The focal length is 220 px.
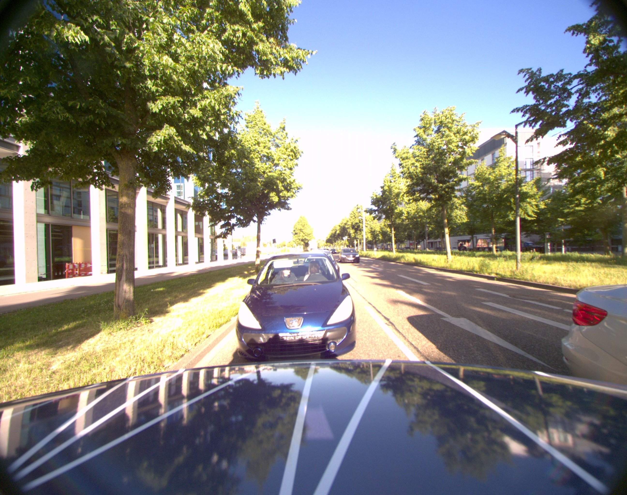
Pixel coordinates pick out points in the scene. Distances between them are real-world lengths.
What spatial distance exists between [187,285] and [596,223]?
125 ft

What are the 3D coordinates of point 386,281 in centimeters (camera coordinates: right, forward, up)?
(342, 1052, -150)

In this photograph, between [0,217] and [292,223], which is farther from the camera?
[292,223]

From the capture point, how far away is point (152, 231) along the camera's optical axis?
72.3ft

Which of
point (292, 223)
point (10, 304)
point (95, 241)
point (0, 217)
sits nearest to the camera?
point (10, 304)

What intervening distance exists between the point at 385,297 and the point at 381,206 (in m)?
18.6

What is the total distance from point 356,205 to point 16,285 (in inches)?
1654

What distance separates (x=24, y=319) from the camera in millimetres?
5882

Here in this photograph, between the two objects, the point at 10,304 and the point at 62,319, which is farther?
the point at 10,304

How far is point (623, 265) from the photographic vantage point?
12381 millimetres

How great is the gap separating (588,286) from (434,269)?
7.28m

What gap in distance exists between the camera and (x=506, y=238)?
5256 cm

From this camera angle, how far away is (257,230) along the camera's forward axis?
14.5 meters

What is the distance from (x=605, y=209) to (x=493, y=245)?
9615 mm

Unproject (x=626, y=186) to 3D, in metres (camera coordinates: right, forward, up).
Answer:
(20.95, 14.78, 4.27)

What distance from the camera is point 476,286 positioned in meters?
8.43

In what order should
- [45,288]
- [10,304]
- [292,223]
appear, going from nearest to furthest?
[10,304] < [45,288] < [292,223]

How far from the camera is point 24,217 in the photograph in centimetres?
1100

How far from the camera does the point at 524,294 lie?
7092 mm

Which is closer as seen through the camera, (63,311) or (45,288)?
(63,311)

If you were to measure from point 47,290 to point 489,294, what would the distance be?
58.5 ft

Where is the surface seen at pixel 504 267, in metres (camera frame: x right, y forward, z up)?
(9.70, 11.23, -0.89)

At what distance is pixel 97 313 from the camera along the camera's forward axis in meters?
6.01
